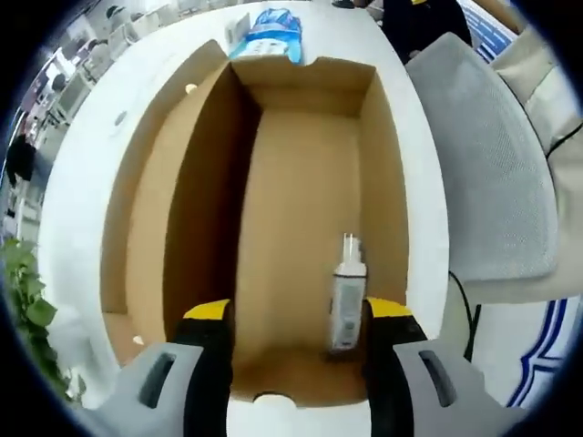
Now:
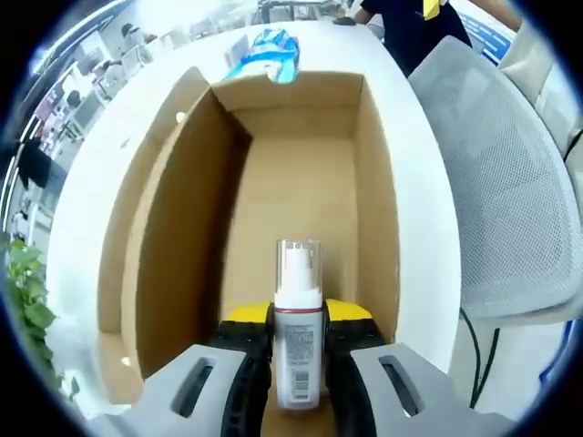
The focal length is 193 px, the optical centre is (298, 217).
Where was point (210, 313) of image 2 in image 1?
[226, 282]
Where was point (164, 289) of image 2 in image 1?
[188, 259]
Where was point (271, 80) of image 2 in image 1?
[291, 62]
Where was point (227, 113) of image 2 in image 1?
[242, 86]
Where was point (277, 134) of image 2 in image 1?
[286, 110]
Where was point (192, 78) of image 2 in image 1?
[208, 51]
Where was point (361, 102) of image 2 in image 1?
[370, 91]
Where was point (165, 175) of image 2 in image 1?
[190, 144]
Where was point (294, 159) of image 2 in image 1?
[303, 135]
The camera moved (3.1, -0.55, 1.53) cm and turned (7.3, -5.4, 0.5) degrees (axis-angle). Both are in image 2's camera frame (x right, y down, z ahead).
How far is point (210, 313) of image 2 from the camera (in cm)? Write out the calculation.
Same point in image 1: (226, 282)
Lens distortion: too large to triangulate
Depth by eye ~ 15.9 cm
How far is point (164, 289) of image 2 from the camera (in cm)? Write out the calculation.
Same point in image 1: (188, 259)
Lens distortion: too large to triangulate
Depth by eye ~ 11.2 cm
